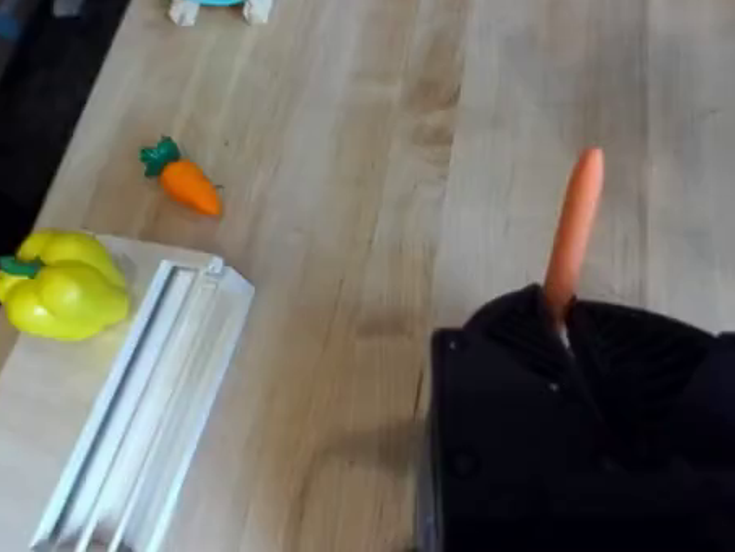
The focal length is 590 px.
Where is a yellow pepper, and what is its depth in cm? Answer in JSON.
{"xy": [57, 286], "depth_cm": 31.0}
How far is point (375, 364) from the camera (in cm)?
38.4
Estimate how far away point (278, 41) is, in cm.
50.1
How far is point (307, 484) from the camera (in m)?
0.361
